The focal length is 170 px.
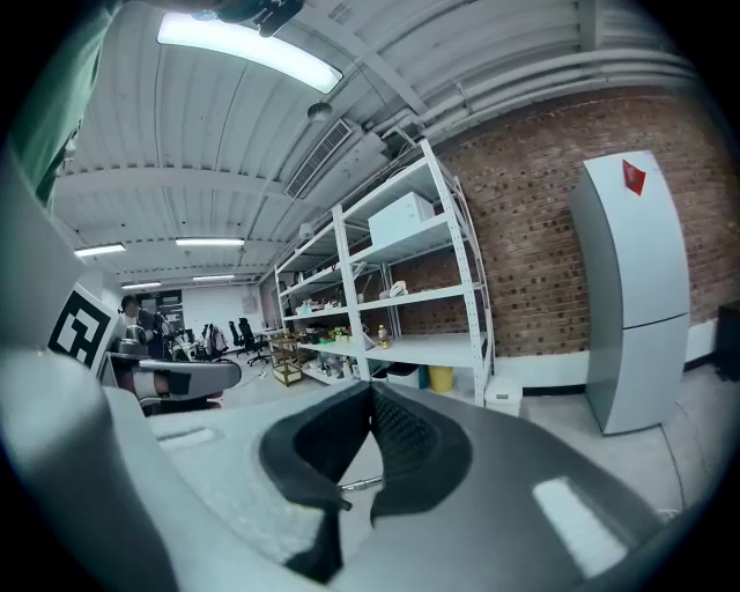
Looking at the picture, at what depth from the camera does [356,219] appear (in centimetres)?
159.0

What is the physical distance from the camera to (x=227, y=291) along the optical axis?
5434 millimetres

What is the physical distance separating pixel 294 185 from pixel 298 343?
2.184 metres

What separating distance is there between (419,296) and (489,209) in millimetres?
1039

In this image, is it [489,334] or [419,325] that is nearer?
[489,334]

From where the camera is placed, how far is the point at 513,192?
1.067 metres

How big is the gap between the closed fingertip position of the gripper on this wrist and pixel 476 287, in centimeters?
117.4

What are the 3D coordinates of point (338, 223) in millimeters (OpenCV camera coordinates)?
(-309, -680, 1545)

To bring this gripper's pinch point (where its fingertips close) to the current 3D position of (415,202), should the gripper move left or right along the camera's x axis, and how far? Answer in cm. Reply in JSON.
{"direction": "right", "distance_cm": 29.7}

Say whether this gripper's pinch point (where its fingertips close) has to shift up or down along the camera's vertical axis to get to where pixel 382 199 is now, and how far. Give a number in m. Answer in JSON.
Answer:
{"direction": "up", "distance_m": 0.841}

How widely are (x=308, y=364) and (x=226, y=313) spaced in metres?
5.186

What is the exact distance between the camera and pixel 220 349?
3349 millimetres

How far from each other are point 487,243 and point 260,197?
2.649 metres

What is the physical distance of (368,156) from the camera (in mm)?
1565

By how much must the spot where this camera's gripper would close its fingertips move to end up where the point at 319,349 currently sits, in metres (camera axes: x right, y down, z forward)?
(-0.614, 0.587, 1.905)

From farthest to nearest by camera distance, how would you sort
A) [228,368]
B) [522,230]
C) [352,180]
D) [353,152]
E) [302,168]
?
[352,180] > [302,168] > [353,152] > [522,230] > [228,368]

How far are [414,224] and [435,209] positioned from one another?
0.712m

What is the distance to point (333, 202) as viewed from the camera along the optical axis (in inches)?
92.10

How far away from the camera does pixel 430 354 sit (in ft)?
3.625

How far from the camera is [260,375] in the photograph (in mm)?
2892

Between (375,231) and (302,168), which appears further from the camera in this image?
(302,168)

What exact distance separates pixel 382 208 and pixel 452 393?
1670 millimetres

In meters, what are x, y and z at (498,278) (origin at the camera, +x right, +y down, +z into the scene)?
(1.052, -0.154, 1.255)

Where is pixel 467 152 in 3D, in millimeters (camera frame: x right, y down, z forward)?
(907, -1365, 1244)

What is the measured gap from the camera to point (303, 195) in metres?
2.107

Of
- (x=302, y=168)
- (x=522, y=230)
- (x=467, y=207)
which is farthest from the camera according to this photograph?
(x=302, y=168)
